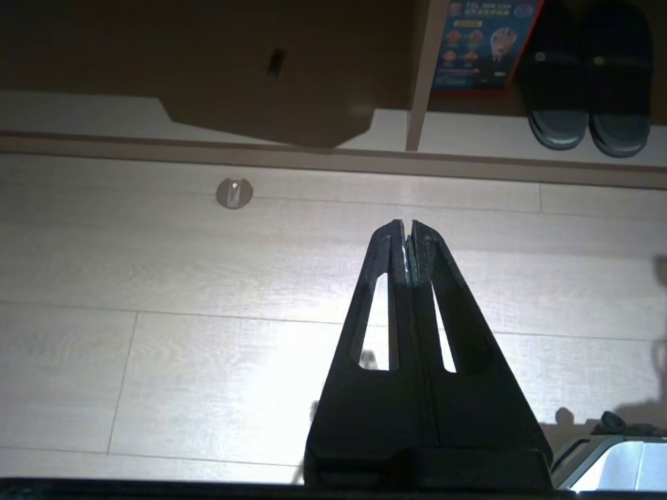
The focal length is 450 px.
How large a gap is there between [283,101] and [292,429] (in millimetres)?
488

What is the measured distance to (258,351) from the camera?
2.197 ft

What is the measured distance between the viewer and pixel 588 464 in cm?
37.6

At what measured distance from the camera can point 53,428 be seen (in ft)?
2.149

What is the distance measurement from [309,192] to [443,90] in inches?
10.30

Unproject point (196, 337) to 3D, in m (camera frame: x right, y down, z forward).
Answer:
(-0.201, 0.128, 0.682)

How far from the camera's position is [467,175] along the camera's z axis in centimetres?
72.0

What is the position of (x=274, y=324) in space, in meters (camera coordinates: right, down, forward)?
(-0.086, 0.110, 0.681)

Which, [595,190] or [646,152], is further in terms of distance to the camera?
[595,190]

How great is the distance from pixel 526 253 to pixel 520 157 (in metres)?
0.149

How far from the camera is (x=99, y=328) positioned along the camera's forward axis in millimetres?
695

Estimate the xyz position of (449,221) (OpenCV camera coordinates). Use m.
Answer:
(0.187, -0.047, 0.713)

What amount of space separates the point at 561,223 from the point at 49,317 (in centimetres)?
80.1

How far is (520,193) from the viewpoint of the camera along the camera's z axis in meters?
0.720

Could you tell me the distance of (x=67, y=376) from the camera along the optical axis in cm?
67.6

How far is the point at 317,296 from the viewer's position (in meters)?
0.690

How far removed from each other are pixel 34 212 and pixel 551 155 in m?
0.817

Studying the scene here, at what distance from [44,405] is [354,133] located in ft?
1.952

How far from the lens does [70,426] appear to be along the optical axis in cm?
65.5

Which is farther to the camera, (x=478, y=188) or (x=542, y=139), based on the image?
(x=478, y=188)

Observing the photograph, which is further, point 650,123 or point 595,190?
point 595,190
